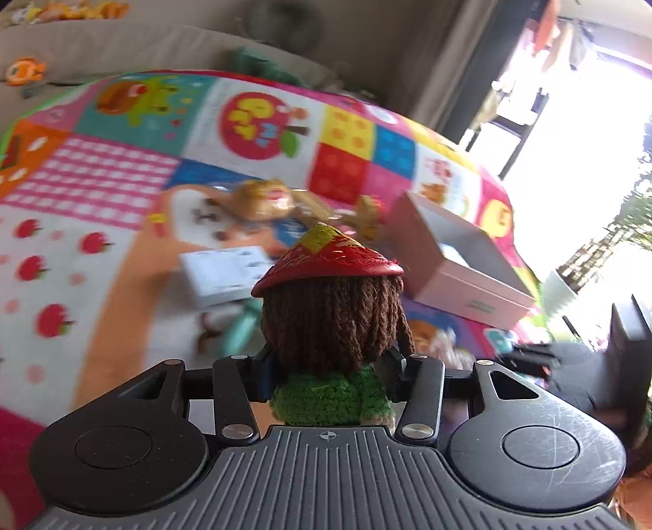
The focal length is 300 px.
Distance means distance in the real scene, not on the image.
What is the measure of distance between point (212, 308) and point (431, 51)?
39.18 inches

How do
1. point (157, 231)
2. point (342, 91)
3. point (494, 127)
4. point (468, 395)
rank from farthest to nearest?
1. point (494, 127)
2. point (342, 91)
3. point (157, 231)
4. point (468, 395)

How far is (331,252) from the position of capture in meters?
0.105

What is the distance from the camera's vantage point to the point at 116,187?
0.275 metres

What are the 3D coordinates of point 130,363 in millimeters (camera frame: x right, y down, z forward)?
(-124, 58, 156)

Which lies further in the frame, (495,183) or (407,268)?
(495,183)

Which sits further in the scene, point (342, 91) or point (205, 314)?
point (342, 91)

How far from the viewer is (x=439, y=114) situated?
2.743 feet

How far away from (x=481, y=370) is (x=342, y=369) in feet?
0.156

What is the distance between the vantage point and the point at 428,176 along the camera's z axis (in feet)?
1.824

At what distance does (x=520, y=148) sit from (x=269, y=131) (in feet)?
8.892

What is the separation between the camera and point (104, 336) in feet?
0.520

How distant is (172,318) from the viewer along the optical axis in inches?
7.74

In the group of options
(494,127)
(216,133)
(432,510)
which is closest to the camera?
(432,510)

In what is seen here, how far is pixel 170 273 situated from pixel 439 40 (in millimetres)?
1008

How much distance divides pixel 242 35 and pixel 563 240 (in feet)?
8.080

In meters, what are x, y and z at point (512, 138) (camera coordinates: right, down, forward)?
(1.761, -1.251, 2.323)

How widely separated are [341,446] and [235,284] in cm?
18.6

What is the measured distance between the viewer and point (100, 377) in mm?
138

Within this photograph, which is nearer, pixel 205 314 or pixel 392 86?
pixel 205 314

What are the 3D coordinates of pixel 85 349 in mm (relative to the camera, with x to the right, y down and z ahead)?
(-155, 50, 144)

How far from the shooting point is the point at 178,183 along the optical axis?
33.0cm

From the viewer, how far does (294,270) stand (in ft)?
0.333
